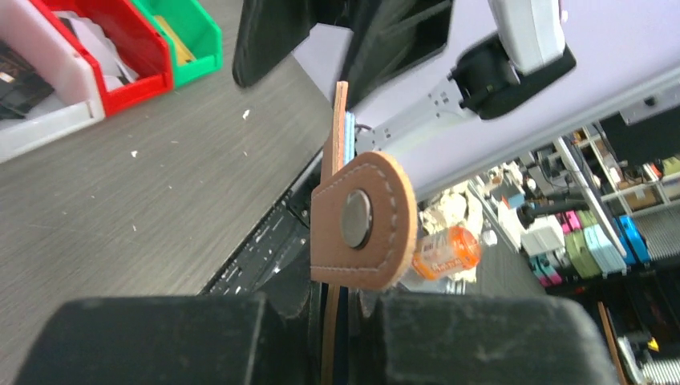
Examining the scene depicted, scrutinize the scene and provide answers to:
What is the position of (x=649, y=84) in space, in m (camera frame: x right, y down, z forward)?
(0.612, -0.217, 0.677)

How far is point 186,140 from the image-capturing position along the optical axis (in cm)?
53.4

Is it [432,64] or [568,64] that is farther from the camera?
[432,64]

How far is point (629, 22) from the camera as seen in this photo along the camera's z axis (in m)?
0.642

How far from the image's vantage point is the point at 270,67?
0.577 ft

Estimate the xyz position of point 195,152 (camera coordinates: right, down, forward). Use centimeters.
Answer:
(-22.4, -6.5, 53.6)

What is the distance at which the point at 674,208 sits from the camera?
3902 mm

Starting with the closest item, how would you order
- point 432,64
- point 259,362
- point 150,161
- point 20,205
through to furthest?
point 259,362, point 20,205, point 150,161, point 432,64

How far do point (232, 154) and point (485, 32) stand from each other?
1.869 ft

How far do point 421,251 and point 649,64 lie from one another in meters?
0.584

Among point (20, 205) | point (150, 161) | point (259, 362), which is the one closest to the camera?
point (259, 362)

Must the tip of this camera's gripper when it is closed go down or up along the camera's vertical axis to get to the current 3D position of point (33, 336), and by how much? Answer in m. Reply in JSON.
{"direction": "down", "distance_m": 0.116}

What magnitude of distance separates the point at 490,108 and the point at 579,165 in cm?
59.0

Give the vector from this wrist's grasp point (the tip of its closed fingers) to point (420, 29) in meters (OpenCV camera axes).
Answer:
(0.043, -0.100, 0.022)

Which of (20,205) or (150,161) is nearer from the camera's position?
(20,205)

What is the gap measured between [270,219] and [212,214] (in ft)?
0.349

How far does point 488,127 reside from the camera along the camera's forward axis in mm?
830

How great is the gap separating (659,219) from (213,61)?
5.196 m

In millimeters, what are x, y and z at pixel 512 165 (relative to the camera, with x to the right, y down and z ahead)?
(659, -111, 1312)

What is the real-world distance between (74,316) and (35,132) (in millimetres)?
442

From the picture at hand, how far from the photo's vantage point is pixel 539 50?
0.381 metres

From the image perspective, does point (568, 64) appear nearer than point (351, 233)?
No

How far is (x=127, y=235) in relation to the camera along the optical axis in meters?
0.418

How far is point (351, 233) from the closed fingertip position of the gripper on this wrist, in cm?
8.7

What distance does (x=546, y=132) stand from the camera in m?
0.783

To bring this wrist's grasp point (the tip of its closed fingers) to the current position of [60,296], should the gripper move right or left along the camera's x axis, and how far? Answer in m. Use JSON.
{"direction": "left", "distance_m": 0.282}

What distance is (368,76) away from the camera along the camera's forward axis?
0.488 ft
